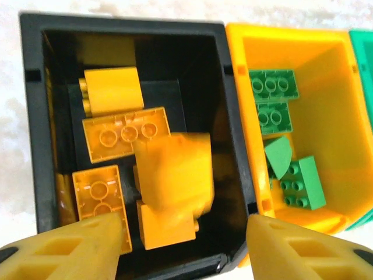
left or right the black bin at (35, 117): left
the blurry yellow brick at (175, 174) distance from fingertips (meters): 0.06
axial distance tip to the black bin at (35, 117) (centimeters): 4
